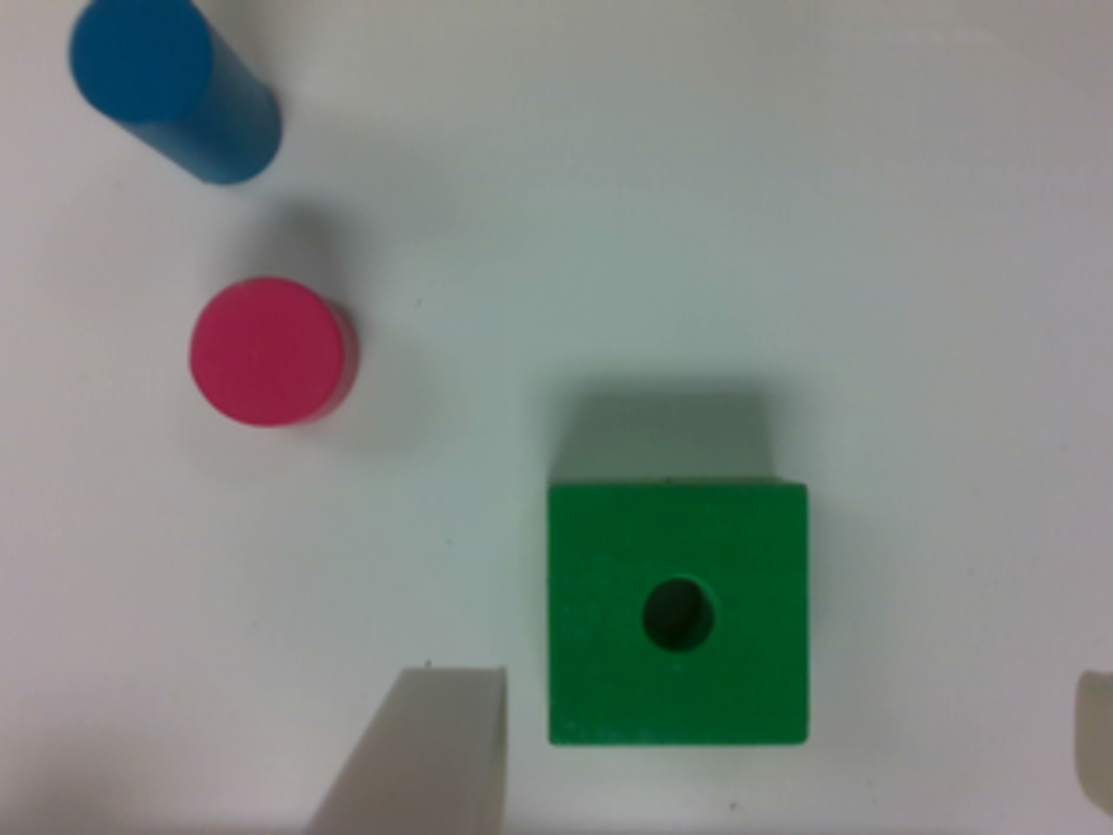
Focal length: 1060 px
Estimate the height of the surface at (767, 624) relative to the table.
3.1 cm.
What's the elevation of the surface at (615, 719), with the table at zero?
3.1 cm.
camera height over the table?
27.3 cm.
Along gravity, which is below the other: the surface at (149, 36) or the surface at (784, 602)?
The surface at (784, 602).
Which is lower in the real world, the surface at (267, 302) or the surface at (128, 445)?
The surface at (128, 445).
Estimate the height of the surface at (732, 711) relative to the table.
3.1 cm.
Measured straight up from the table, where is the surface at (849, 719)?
0.0 cm.
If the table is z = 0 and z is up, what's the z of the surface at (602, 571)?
3.1 cm.
